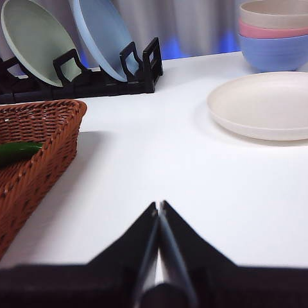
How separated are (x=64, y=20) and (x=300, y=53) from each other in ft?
1.869

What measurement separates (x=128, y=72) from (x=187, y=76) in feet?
0.433

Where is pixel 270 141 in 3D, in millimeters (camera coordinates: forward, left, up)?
(358, -146, 16)

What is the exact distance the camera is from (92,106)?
55.8 cm

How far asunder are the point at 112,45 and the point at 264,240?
50.8cm

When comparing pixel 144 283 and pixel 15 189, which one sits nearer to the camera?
pixel 144 283

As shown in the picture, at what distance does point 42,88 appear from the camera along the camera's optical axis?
61.5 centimetres

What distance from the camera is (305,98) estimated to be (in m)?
0.429

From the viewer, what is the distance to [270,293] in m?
0.052

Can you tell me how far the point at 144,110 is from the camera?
1.668 feet

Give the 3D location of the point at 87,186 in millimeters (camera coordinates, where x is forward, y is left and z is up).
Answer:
(342, 78, -38)

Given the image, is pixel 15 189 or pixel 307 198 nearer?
pixel 15 189

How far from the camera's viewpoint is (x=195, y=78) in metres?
0.605

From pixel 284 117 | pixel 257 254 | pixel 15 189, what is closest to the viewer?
pixel 257 254

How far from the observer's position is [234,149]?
1.178 feet

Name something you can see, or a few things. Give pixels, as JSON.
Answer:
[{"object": "basket", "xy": [10, 174]}]

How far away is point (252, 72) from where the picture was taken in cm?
58.2

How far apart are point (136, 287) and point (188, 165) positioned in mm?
277
